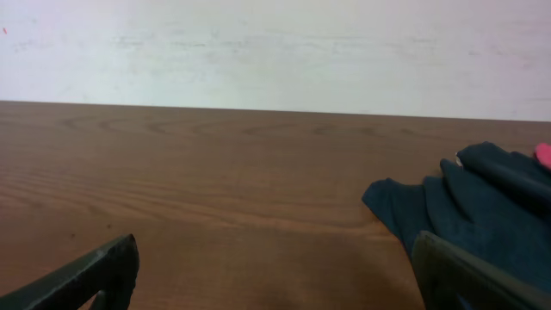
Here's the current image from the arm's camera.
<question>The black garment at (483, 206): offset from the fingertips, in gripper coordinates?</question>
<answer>right: 22.9 cm, down: 10.7 cm and forward: 18.2 cm</answer>
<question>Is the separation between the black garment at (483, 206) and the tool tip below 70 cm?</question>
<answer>yes</answer>
